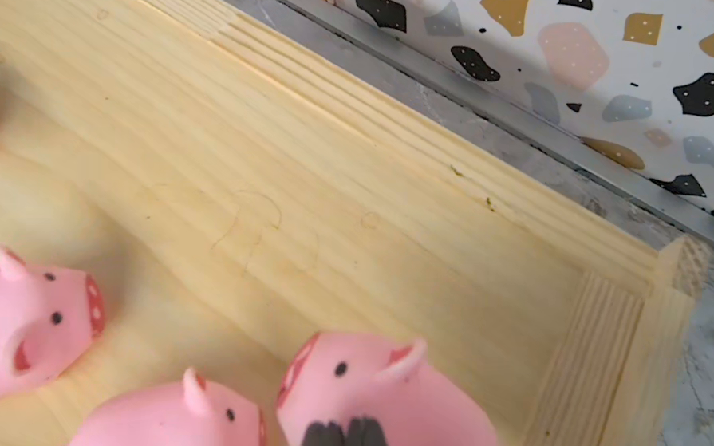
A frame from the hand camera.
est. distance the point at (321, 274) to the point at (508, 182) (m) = 0.072
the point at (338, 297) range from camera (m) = 0.172
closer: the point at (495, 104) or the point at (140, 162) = point at (140, 162)
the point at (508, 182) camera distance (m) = 0.190
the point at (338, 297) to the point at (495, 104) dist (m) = 0.347
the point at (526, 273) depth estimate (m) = 0.178
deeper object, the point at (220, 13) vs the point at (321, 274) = point at (220, 13)
